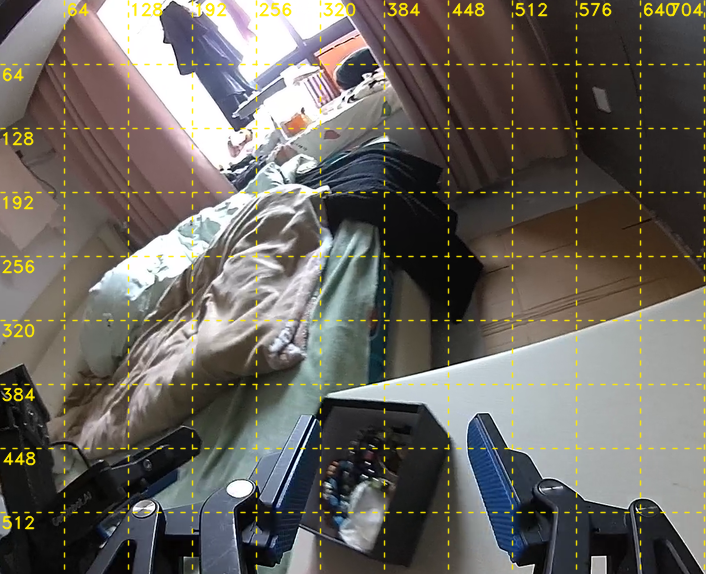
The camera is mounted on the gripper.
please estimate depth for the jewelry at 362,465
24.4 cm
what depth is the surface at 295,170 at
141.3 cm
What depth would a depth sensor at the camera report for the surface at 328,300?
56.4 cm
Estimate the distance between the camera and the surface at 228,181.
175.7 cm
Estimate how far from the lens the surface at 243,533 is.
6.0 cm
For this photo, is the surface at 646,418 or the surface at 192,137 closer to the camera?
The surface at 646,418
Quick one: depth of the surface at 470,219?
137.6 cm
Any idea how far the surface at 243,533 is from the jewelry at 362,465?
20.5 cm
